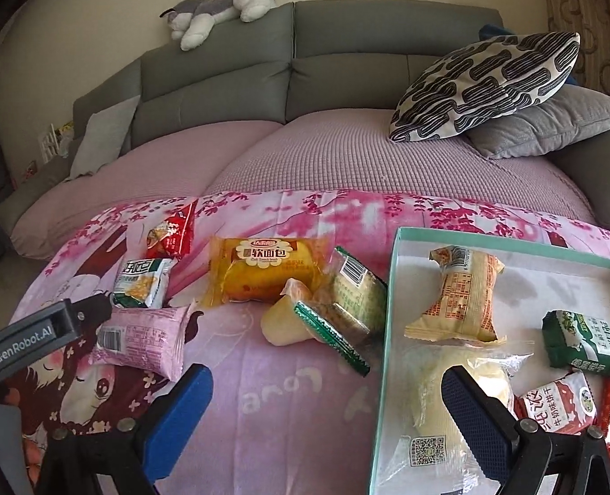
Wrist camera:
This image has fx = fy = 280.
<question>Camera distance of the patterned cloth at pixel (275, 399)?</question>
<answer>0.155 m</answer>
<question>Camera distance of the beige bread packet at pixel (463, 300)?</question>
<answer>0.143 m</answer>
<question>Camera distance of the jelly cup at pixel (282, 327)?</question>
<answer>0.176 m</answer>
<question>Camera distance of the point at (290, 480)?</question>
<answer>0.113 m</answer>
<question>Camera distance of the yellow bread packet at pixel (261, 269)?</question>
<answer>0.198 m</answer>
